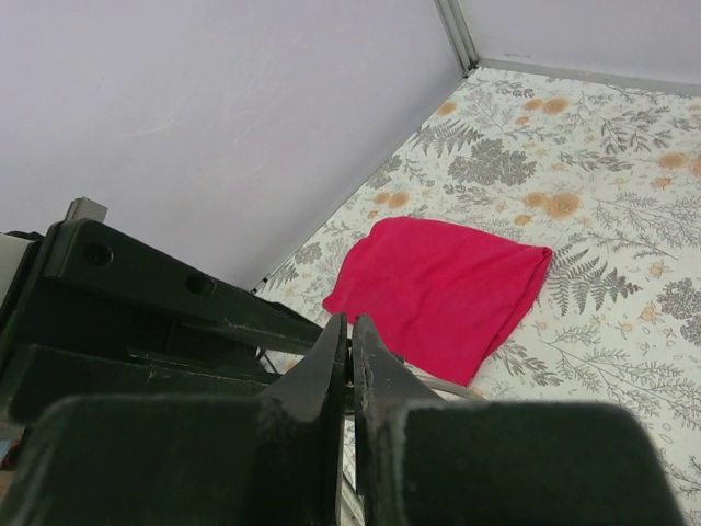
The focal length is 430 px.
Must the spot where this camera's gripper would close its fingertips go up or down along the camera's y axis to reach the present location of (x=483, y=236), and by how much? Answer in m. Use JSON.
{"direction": "up", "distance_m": 0.065}

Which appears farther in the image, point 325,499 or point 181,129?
point 181,129

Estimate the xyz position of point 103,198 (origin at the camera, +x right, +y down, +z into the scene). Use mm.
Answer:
(-406, -112, 688)

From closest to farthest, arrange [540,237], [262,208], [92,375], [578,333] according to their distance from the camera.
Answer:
[92,375] → [578,333] → [540,237] → [262,208]

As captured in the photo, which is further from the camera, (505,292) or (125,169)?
(125,169)

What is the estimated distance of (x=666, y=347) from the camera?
0.439 m

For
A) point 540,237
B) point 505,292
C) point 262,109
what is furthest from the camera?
point 262,109

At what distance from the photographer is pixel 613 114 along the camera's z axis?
639 millimetres

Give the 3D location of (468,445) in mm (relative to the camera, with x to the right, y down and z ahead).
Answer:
(9, 13, 32)

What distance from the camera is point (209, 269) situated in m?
0.842

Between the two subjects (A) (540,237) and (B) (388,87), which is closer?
(A) (540,237)

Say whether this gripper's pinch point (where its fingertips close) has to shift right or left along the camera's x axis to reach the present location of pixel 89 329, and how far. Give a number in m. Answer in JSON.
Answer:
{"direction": "left", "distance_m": 0.084}

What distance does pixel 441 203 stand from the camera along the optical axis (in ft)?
2.351

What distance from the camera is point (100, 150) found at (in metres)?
0.654

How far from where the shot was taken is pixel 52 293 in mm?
130

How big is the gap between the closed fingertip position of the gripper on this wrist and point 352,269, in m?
0.544

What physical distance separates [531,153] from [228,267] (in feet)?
1.949

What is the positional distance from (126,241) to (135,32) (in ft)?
2.058

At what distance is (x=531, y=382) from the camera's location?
19.18 inches

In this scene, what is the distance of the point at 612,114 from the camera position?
64.0 cm

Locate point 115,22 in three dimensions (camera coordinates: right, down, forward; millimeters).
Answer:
(-335, -345, 595)

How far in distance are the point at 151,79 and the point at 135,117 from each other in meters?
0.064

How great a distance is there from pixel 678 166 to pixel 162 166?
2.475ft

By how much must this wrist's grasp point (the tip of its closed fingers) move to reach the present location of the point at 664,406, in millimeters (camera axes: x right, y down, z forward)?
(303, 116, 263)

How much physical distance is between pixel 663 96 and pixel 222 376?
73.6 cm

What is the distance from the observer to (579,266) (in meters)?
0.534

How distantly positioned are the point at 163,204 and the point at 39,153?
18.6cm
